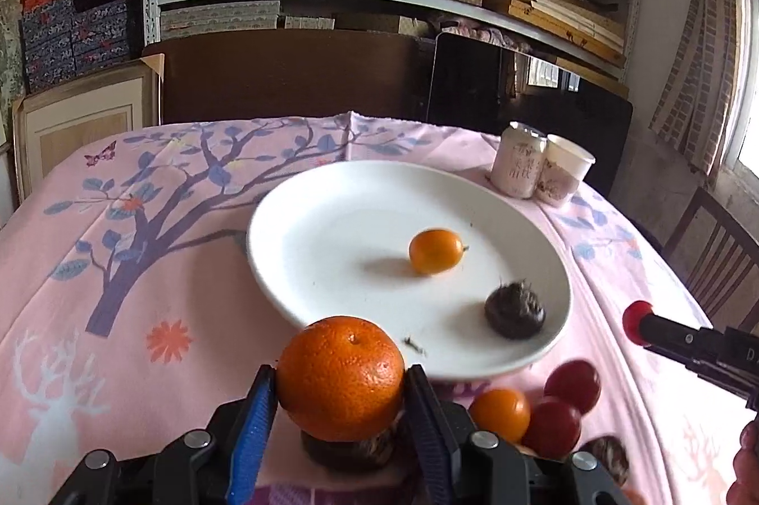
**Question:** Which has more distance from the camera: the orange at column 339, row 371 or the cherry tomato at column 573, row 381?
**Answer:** the cherry tomato

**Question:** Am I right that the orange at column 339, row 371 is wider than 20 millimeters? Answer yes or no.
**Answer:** yes

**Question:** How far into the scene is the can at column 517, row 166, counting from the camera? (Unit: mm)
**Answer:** about 369 millimeters

